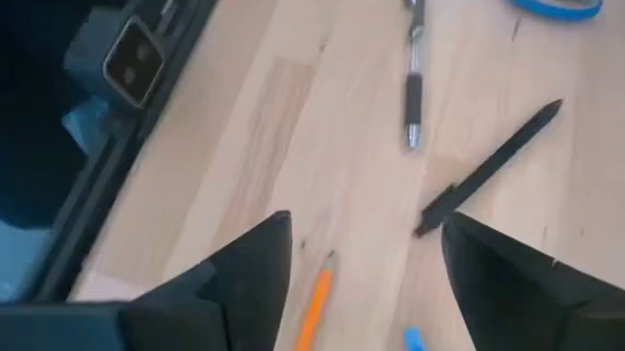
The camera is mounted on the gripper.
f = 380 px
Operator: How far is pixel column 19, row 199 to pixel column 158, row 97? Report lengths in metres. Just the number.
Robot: 0.103
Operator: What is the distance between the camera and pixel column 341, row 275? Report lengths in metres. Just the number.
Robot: 0.225
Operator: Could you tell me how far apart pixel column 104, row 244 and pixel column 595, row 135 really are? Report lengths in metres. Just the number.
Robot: 0.336
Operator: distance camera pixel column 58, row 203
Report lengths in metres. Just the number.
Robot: 0.235
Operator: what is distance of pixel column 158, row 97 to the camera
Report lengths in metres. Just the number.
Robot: 0.254
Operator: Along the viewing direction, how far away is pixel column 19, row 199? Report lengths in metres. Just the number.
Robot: 0.235
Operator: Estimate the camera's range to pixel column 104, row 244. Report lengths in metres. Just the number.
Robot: 0.230
